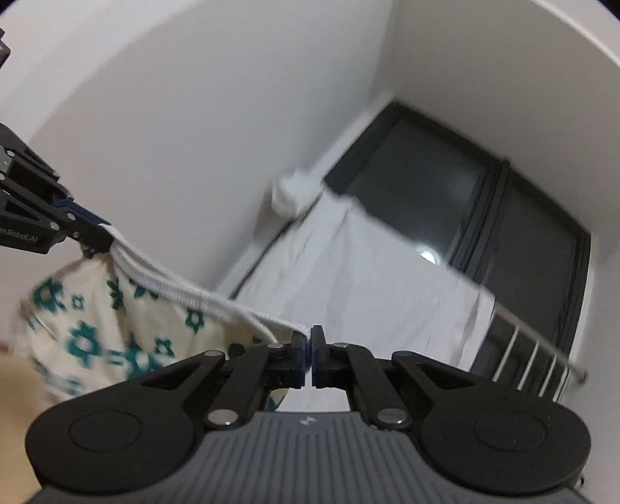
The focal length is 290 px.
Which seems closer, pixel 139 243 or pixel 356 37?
pixel 139 243

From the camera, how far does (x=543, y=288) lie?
3.385ft

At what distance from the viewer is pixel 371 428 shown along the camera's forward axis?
0.183 feet

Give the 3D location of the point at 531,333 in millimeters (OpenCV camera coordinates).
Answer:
(857, 265, 868)

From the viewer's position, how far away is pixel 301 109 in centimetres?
88.4

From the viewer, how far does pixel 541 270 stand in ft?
3.497

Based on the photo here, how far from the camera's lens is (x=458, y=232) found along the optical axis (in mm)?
1152

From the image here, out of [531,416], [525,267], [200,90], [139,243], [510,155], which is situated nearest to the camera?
[531,416]

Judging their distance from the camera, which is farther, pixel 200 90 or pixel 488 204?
pixel 488 204

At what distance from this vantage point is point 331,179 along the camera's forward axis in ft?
4.078

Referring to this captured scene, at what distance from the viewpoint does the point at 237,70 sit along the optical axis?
564mm

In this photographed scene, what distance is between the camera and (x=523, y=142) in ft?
3.619

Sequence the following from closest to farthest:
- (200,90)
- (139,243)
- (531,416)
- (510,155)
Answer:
(531,416), (200,90), (139,243), (510,155)

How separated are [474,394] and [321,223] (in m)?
0.957

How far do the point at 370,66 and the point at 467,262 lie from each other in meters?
0.963

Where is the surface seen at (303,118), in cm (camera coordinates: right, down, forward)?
(-2.6, -51.8, 93.0)

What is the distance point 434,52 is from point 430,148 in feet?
1.701

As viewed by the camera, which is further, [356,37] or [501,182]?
[501,182]

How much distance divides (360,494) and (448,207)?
1352 millimetres

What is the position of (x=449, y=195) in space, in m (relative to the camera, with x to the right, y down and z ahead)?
(0.649, -0.327, 1.225)

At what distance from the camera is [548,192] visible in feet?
3.943

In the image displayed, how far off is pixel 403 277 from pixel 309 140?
0.623 m

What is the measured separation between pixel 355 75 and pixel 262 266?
2.861 feet
